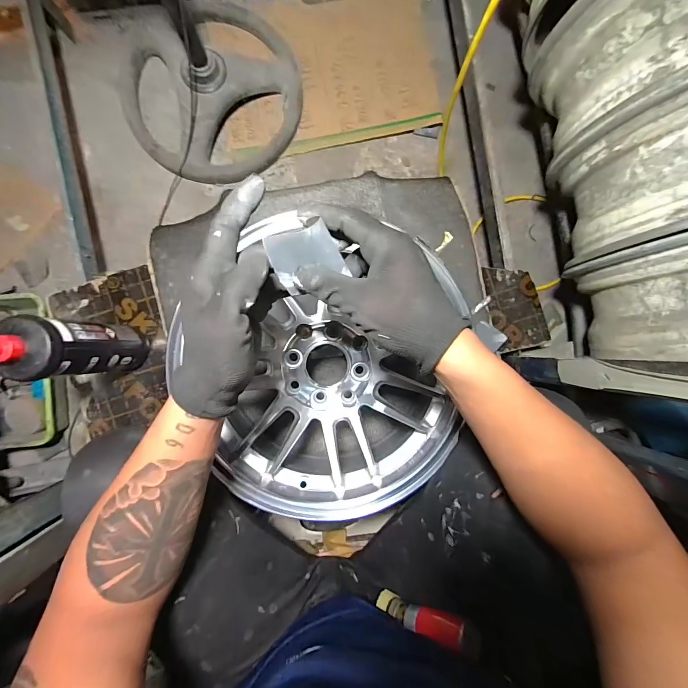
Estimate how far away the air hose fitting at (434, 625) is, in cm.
39.9
